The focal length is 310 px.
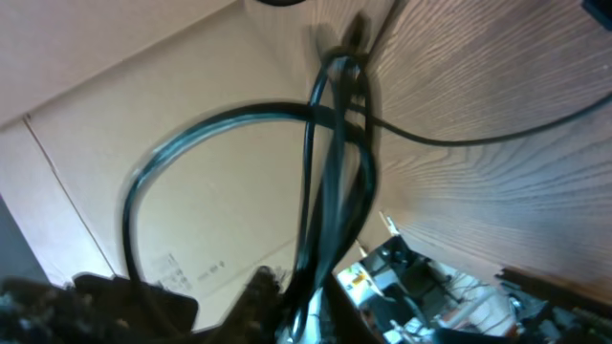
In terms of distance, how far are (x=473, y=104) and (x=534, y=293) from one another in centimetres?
25.8

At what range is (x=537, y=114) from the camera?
0.828 feet

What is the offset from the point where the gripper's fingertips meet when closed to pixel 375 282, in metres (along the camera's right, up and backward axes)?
(0.826, -1.255, -3.460)

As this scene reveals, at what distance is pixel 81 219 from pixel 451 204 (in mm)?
889

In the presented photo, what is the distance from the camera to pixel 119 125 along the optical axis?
840mm

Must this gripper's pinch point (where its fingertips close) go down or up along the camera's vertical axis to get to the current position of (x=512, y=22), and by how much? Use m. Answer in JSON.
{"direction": "up", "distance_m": 0.143}

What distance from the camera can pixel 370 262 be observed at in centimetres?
356.2

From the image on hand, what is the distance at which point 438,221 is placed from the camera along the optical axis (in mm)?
568

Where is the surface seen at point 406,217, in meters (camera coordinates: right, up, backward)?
(0.240, -0.110, -0.719)

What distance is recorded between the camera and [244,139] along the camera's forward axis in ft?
2.827

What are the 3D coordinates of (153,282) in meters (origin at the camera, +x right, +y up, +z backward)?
(-0.397, -0.297, -0.815)

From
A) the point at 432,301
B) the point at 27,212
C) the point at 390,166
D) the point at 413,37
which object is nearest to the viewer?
the point at 413,37

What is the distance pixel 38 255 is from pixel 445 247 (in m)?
0.992

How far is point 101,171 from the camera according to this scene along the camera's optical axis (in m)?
0.829

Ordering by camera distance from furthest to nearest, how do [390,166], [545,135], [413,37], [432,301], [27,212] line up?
[432,301] > [27,212] > [390,166] > [413,37] > [545,135]

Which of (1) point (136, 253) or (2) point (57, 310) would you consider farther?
(1) point (136, 253)

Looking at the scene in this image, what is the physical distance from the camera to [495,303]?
8.894 feet

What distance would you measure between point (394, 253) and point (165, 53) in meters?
3.281

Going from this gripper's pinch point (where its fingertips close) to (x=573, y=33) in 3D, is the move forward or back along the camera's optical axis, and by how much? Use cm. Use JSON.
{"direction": "forward", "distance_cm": 10.1}

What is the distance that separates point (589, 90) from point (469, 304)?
3.335 meters

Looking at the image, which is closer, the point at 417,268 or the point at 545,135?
the point at 545,135

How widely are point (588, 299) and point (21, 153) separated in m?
1.184

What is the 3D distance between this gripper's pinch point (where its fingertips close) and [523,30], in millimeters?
244

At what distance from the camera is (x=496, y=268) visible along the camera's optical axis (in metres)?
0.479

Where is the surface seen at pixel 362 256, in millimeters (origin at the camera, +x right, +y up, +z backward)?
(167, -243, -870)

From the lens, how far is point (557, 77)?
22.1 cm

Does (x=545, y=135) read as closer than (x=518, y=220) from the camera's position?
Yes
